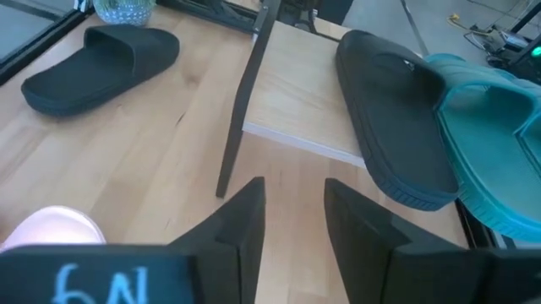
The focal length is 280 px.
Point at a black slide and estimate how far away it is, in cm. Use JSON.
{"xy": [127, 53], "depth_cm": 42.6}
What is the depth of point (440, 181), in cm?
22.0
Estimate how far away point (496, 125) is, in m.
0.308
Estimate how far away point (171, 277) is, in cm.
3.5
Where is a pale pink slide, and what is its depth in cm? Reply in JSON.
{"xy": [57, 226], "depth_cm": 26.1}
